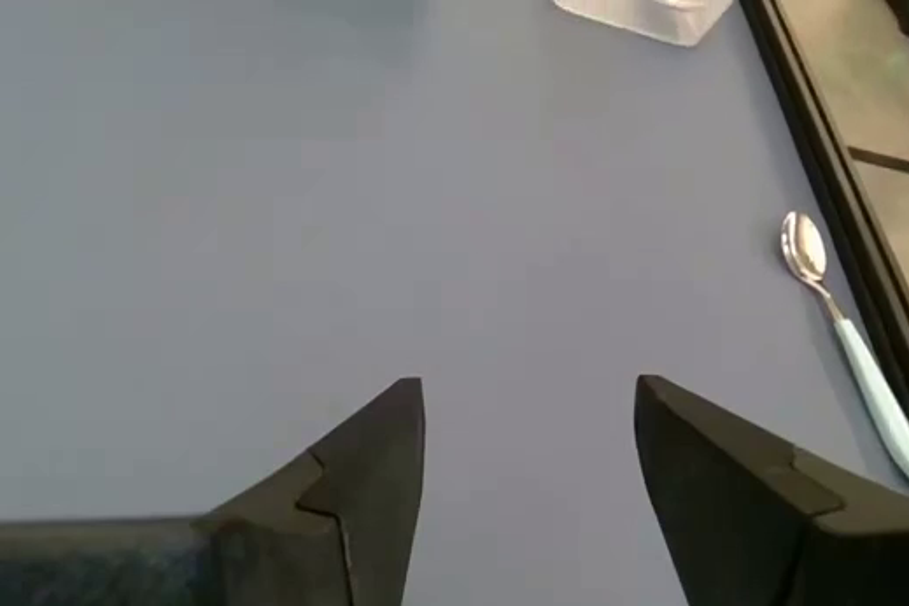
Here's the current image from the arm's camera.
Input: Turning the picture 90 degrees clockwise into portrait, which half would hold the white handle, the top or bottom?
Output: bottom
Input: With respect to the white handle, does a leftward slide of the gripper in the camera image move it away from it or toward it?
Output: away from it
